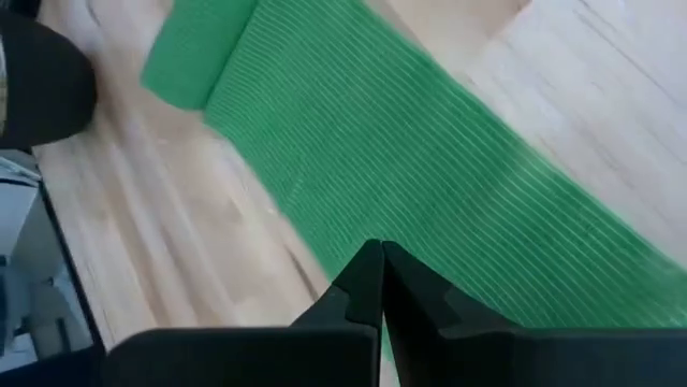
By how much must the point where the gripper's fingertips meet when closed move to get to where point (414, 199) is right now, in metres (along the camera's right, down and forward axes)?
(0.017, -0.017, 0.036)

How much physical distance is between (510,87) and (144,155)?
0.246 meters

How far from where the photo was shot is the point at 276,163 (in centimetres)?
18.5

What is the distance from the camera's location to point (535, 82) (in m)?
0.120

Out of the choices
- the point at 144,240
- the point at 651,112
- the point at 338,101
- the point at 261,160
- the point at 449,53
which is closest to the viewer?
the point at 651,112

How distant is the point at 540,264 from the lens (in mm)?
123

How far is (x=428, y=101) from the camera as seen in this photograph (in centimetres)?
14.0

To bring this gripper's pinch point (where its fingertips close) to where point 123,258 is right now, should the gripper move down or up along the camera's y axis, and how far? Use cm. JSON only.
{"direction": "down", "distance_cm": 3.3}

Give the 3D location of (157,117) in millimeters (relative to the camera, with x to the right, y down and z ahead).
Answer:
(-135, -54, 243)

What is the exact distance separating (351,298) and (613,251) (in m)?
0.095

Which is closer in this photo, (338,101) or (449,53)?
(449,53)

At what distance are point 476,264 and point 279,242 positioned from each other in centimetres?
10.2

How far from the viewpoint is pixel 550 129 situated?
11.9 cm

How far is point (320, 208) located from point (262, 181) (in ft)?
0.137

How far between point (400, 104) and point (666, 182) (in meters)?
0.091

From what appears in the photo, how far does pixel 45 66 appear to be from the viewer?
0.797ft

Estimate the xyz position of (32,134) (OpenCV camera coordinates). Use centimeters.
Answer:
(-23.3, -4.4, 25.3)

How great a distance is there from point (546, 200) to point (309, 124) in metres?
0.109

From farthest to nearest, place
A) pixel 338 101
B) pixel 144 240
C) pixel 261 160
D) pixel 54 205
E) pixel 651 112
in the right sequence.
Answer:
pixel 54 205 > pixel 144 240 > pixel 261 160 > pixel 338 101 > pixel 651 112

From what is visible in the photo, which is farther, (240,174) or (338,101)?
(240,174)

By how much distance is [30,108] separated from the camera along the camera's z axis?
239 millimetres

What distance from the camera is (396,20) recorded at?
14.5cm

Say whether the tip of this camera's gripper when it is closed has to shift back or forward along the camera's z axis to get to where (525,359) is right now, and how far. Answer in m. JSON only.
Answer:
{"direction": "back", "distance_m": 0.073}

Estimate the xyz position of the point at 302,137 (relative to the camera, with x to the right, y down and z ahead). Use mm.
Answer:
(-24, -29, 175)

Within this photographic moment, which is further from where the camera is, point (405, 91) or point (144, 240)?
point (144, 240)

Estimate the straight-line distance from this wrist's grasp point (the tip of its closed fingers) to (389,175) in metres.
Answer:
0.050

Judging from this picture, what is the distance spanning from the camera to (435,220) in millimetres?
142
